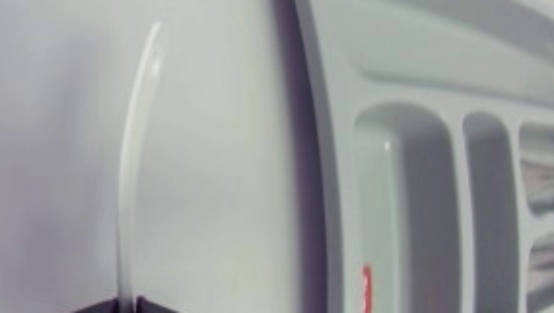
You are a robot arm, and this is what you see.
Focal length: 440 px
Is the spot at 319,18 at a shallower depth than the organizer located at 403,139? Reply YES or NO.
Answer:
YES.
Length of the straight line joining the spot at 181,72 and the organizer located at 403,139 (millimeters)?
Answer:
116
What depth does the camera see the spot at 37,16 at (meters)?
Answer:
0.161
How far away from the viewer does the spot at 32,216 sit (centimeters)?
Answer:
14.6
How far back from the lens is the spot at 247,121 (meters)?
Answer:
0.196
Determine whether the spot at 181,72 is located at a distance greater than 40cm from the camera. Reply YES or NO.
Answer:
NO.
